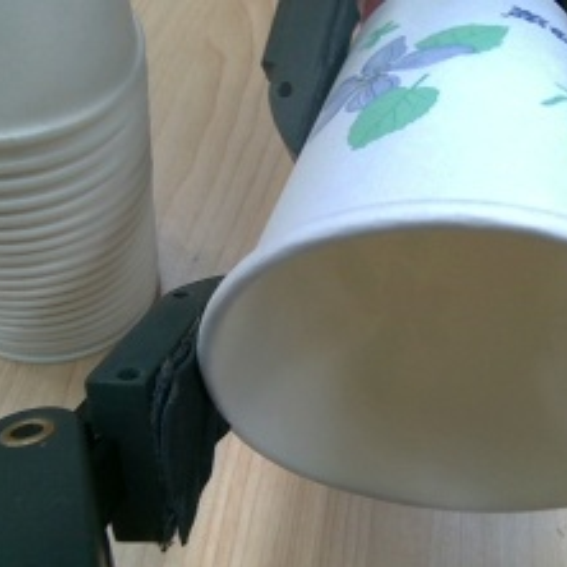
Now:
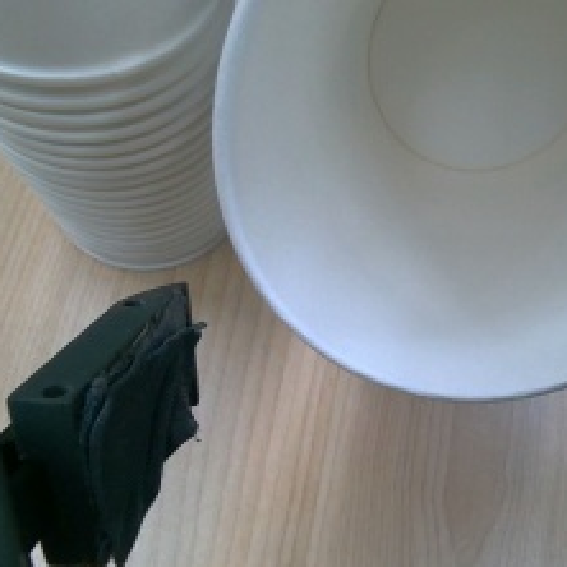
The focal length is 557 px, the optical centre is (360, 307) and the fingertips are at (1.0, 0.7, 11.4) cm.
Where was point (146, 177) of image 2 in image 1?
[44, 254]
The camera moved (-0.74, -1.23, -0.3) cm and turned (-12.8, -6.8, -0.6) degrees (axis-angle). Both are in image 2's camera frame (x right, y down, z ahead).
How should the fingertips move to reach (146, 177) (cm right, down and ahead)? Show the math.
Same point in image 1: (44, 254)
Lens distortion: small
Without the rotation = (44, 254) rotated by (12.8, 6.8, 0.6) degrees = (115, 127)
Shift in y = 127 - 177 = -50 px
Pixels from centre = 127 - 307 = -180 px
Depth = (focal length * move down - pixels from centre * move ahead) / shift = (557 * (-1.23) - (-180) * (-0.3)) / (-50) = (-685.11 - 54) / (-50) = -739.11 / (-50) = 14.8 cm
Right of the camera = (x - centre x) * depth / focal length = (146 - 360) * 14.8 / 557 = -5.7 cm
Down from the camera = (y - centre y) * depth / focal length = (177 - 307) * 14.8 / 557 = -3.5 cm
Offset = (right, down, depth) - fingertips = (-5.7, -3.5, 14.8) - (1.0, 0.7, 11.4) = (-6.7, -4.2, 3.4) cm
Would closing now pinch that exact spot? no
